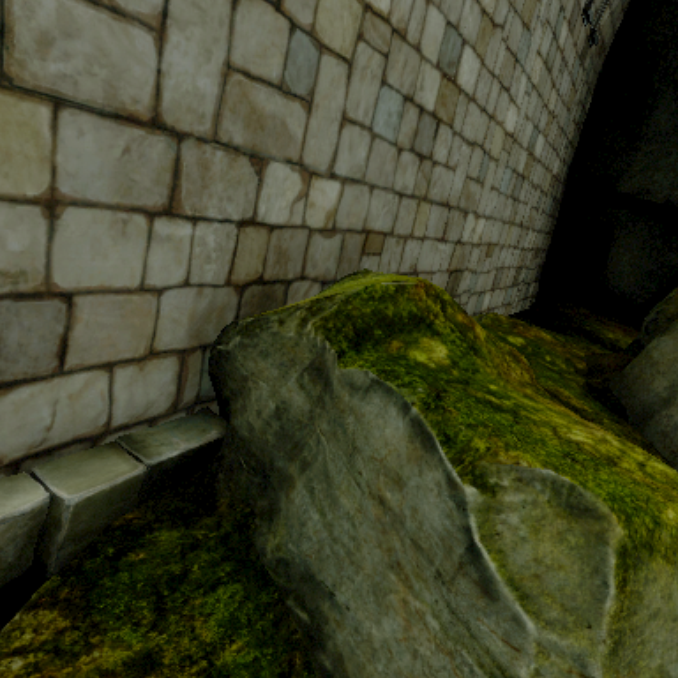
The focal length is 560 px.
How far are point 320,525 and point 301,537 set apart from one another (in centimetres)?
14

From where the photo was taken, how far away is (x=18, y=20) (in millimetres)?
2025

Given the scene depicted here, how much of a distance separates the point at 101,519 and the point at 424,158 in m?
3.89

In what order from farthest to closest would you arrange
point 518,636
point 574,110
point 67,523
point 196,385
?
point 574,110 > point 196,385 > point 67,523 > point 518,636

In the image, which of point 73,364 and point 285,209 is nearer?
point 73,364

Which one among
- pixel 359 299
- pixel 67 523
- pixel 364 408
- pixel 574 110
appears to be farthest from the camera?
pixel 574 110

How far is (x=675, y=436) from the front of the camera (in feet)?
12.4

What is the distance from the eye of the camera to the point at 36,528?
250cm

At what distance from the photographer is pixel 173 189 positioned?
2.78 meters

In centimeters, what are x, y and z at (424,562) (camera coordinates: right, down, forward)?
(29, 74, 182)

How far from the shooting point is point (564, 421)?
2563mm

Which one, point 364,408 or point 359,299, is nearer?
point 364,408

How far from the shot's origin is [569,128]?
10.3m

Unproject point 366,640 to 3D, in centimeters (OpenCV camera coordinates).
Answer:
(10, 108, 196)

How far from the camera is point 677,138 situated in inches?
370

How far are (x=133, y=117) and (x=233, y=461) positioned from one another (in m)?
1.72

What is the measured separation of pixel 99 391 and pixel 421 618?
181 cm

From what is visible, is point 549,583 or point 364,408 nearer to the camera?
point 549,583

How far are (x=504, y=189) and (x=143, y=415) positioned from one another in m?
6.21

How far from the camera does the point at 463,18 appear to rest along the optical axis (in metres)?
4.90

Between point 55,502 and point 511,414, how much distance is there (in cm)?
196

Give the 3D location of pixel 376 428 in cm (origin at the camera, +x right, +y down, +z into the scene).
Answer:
(16, 35, 219)

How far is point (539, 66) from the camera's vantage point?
288 inches
